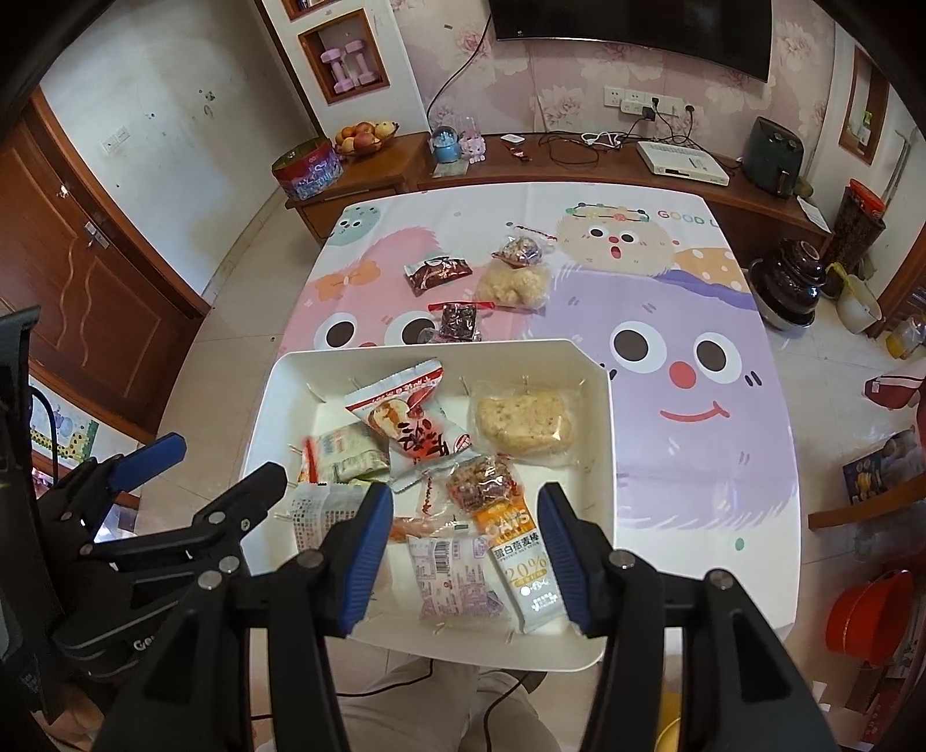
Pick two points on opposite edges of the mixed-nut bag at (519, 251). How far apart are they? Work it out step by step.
Real size ≈ 5.1 cm
Opposite edges: (502, 245), (542, 259)
Size in pixels = √((542 − 502)² + (259 − 245)²) = 42 px
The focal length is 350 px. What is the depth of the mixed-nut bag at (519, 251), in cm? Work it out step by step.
Depth = focal length × real size ÷ size in pixels = 350 × 5.1 ÷ 42 = 42.5 cm
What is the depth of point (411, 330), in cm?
41.6
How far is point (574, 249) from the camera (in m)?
0.425
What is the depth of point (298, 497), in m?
0.291
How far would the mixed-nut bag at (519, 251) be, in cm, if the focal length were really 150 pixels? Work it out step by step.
Depth = focal length × real size ÷ size in pixels = 150 × 5.1 ÷ 42 = 18.2 cm
